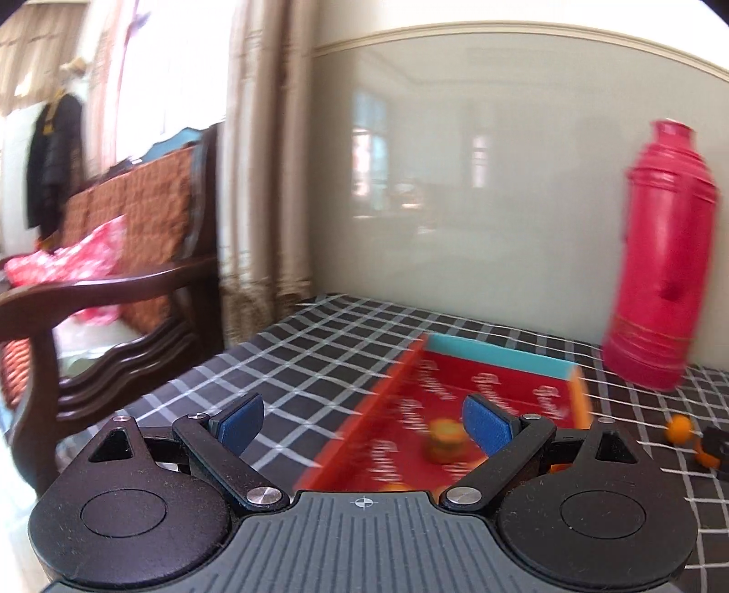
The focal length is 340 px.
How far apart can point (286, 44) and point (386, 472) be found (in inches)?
27.51

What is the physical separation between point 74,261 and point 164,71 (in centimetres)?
85.7

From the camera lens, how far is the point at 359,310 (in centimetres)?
57.6

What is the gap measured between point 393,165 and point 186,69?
1.028 m

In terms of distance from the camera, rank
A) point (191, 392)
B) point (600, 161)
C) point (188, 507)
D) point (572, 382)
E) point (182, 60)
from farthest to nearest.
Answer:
point (182, 60)
point (600, 161)
point (191, 392)
point (572, 382)
point (188, 507)

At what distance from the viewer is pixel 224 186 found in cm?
57.1

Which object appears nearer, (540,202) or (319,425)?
(319,425)

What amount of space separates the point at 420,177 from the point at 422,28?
1.006 feet

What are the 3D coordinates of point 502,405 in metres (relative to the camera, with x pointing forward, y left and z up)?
(0.316, -0.140, -0.091)

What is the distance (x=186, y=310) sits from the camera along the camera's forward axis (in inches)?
26.46

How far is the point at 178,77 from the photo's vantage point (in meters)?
0.928

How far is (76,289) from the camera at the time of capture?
40.2 cm

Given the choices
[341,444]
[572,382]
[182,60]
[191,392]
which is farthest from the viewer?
[182,60]

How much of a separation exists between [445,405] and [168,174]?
81.1 cm

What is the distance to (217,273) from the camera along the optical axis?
68.2 centimetres

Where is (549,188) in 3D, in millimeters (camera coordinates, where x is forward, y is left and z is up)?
(454, -294, 200)

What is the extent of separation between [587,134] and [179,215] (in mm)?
814

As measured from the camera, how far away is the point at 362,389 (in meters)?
0.350

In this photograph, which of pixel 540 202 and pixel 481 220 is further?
pixel 481 220

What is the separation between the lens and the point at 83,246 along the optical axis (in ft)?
2.636

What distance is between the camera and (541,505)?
53 mm

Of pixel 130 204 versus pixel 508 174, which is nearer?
pixel 508 174

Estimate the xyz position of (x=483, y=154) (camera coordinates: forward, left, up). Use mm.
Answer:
(491, -197, 262)
